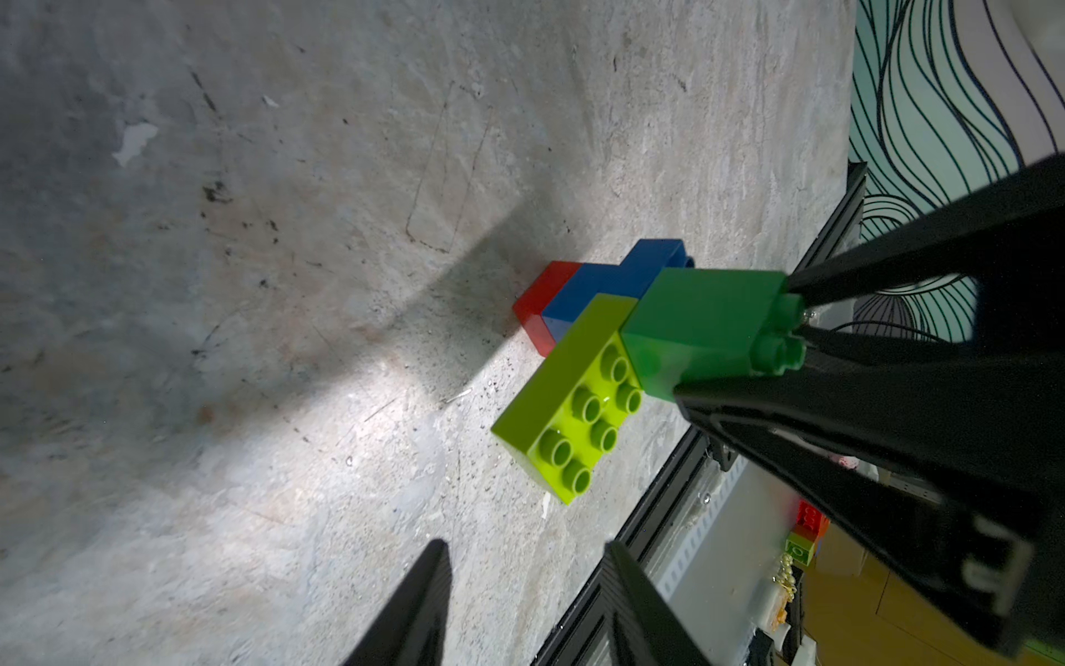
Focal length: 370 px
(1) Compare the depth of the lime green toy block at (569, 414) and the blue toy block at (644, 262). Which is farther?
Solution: The blue toy block.
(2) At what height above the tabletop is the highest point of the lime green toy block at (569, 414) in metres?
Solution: 0.060 m.
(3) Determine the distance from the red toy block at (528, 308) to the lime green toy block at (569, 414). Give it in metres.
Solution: 0.056 m.
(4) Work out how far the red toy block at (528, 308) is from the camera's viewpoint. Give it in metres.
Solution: 0.162 m.
